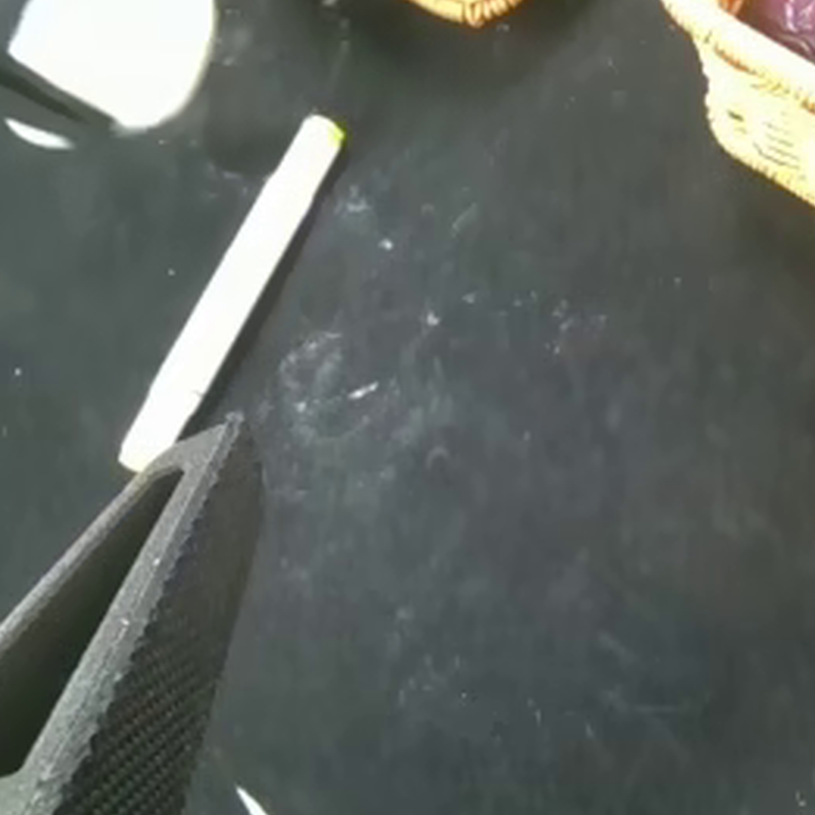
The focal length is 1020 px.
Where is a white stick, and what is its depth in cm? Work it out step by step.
Location: (251, 263)
Opposite edges: (132, 470), (329, 122)
Apparent span = sqrt((329 - 132)^2 + (470 - 122)^2) = 400 px
Real span ≈ 15.5 cm
Depth = focal length * real span / apparent span = 1020 * 15.5 / 400 = 39.5 cm
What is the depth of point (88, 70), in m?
0.354
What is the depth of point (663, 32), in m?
0.359
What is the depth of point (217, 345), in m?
0.391
